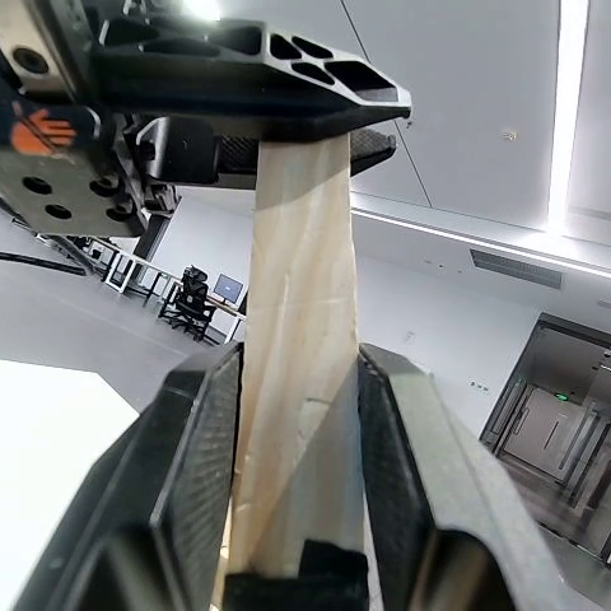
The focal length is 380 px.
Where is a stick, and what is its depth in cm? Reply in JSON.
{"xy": [299, 486], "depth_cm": 8.3}
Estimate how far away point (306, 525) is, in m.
0.08
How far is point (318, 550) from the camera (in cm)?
8.0
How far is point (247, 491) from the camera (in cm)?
8.3
